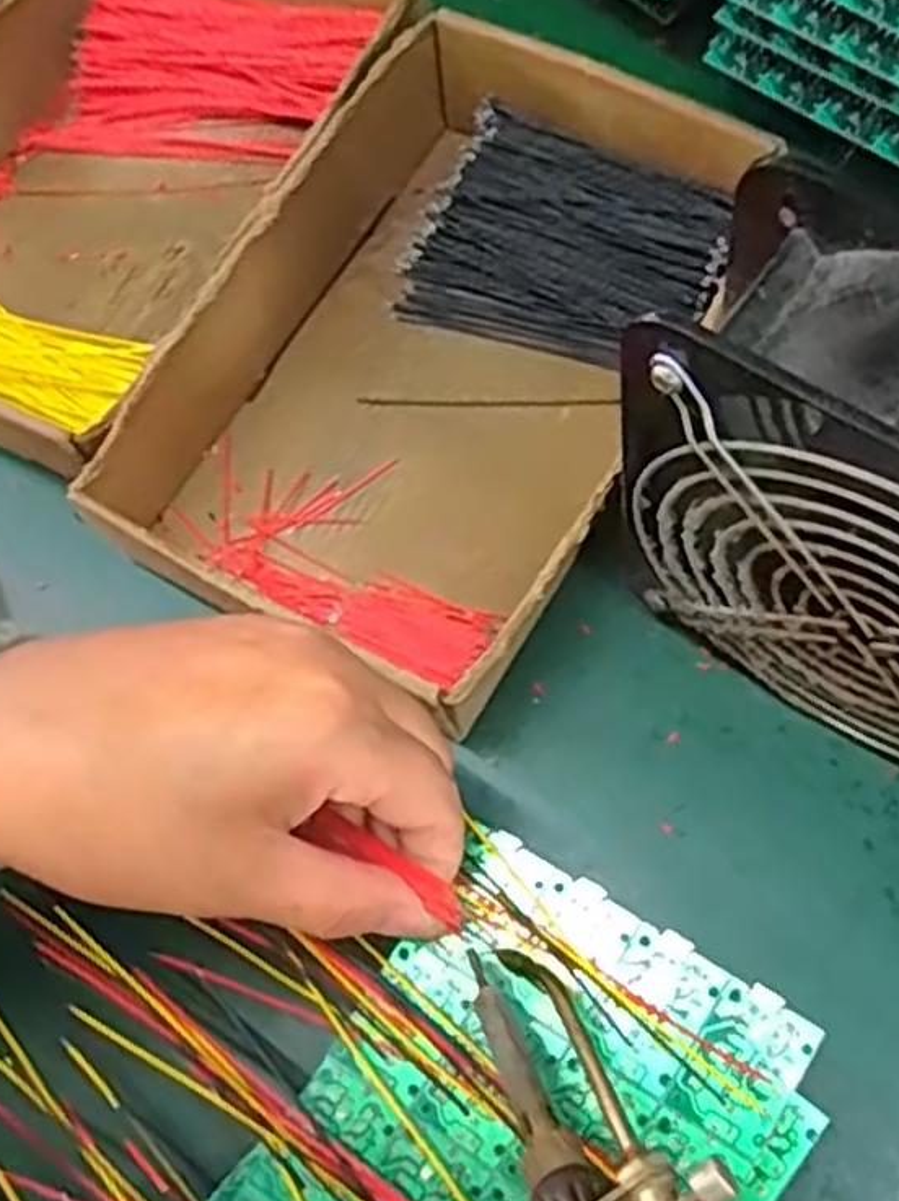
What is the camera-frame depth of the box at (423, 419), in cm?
37.6
